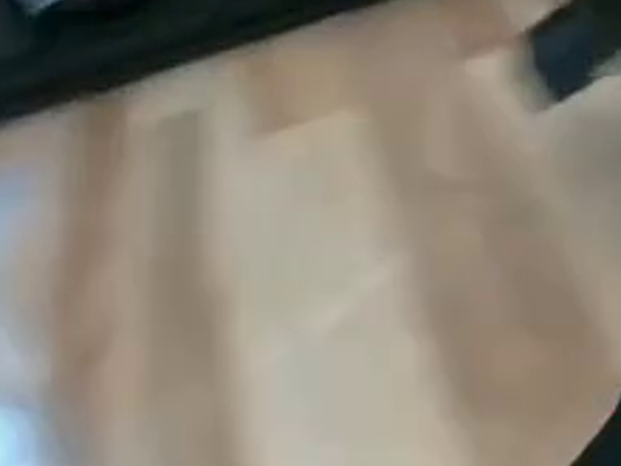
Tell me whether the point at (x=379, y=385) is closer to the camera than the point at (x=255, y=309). yes
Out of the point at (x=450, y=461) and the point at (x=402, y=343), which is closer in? point at (x=450, y=461)
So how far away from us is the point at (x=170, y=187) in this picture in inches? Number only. 13.9
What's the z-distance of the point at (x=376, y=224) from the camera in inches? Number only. 11.5
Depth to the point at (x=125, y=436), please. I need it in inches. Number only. 10.2
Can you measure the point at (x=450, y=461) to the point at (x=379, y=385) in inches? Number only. 1.4
